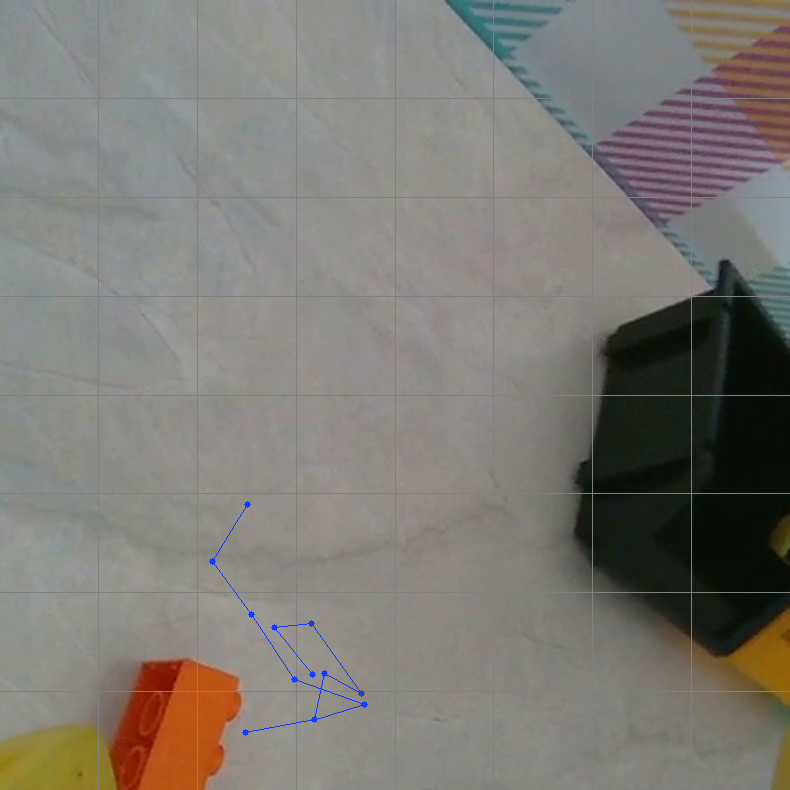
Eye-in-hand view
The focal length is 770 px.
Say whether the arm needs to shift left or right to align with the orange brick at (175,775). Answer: left
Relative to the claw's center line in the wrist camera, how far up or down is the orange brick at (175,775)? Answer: down 0.098 m
